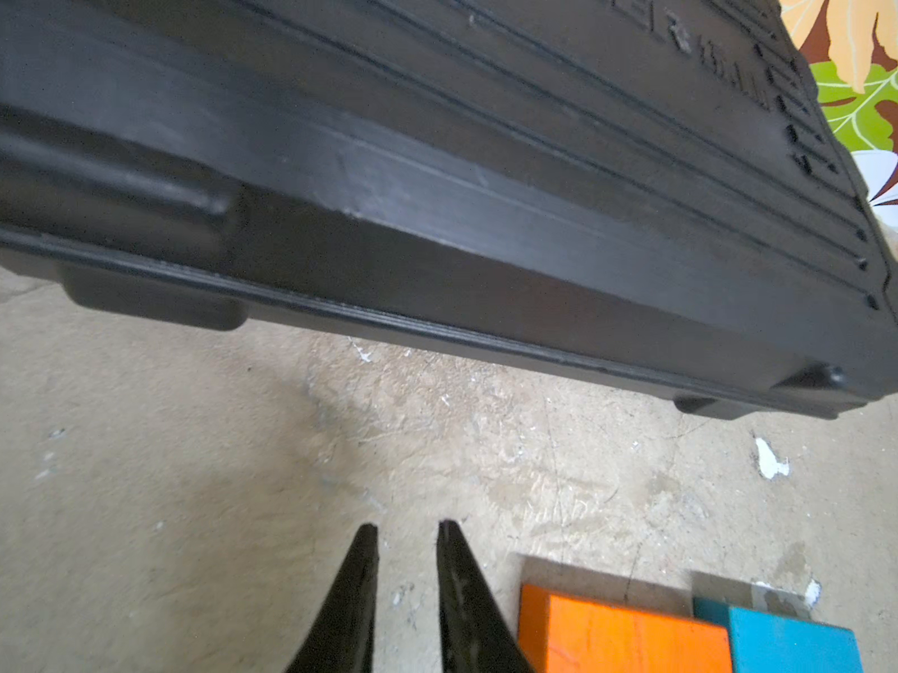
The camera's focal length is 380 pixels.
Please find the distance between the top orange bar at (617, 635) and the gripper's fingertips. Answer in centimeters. around 9.0 cm
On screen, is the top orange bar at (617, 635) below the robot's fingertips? yes
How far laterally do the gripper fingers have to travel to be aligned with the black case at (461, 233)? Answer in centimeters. 1.0 cm to the right
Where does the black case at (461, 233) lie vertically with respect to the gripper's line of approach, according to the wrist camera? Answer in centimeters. 6.9 cm up
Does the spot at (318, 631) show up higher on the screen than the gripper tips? no
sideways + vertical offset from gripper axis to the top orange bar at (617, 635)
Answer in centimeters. 6.9 cm to the right, 5.7 cm down
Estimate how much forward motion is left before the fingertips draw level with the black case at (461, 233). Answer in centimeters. around 1.6 cm
